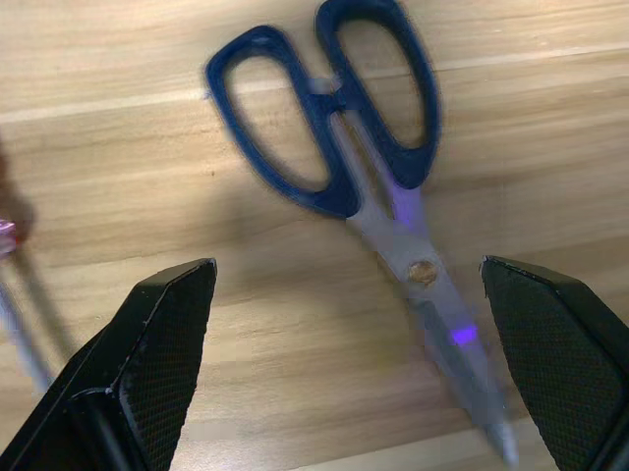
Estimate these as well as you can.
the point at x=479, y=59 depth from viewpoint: 17.1 cm.
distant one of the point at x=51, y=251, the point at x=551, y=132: The point at x=551, y=132.
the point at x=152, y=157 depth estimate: 15.4 cm.
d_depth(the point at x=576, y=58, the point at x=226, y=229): 2.4 cm.
